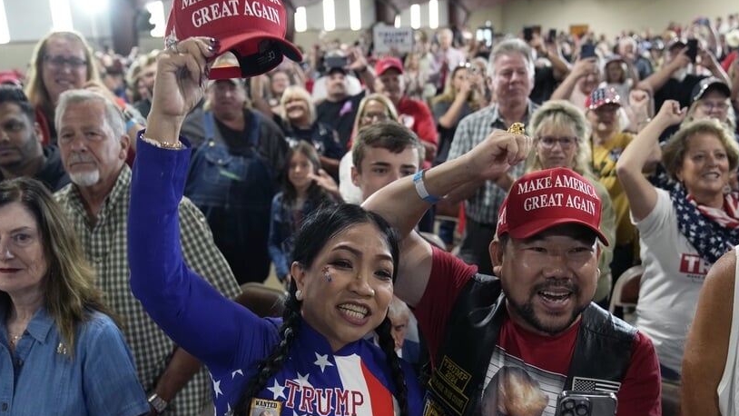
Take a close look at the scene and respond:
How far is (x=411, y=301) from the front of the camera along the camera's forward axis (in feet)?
5.29

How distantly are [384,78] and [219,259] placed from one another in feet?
11.3

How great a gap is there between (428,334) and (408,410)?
0.27 meters

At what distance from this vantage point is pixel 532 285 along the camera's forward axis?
1.37 meters

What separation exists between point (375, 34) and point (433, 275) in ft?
22.5

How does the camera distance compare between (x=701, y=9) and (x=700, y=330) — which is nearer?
(x=700, y=330)

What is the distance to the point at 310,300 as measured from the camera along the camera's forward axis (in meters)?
1.35

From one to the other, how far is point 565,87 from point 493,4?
85.6 ft

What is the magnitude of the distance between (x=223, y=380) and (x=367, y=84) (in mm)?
4515

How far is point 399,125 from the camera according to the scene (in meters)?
2.45

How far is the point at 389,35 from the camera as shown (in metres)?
8.02

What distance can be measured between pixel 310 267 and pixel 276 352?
8.0 inches

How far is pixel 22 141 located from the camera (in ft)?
8.00

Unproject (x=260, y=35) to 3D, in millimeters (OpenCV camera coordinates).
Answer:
(-226, -355, 1250)

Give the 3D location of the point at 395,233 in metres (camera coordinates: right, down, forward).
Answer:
(0.06, 0.06, 1.45)

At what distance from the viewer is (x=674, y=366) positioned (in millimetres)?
2380

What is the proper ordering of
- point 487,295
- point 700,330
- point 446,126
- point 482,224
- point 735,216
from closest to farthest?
point 700,330, point 487,295, point 735,216, point 482,224, point 446,126

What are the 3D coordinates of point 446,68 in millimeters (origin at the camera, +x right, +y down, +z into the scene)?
(1378, -2508, 11023)

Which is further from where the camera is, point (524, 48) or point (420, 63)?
point (420, 63)

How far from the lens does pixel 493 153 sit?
57.9 inches

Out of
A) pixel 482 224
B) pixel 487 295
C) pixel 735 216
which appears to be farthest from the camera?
pixel 482 224

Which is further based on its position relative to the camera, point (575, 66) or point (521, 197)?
point (575, 66)

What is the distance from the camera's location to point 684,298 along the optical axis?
7.82 ft
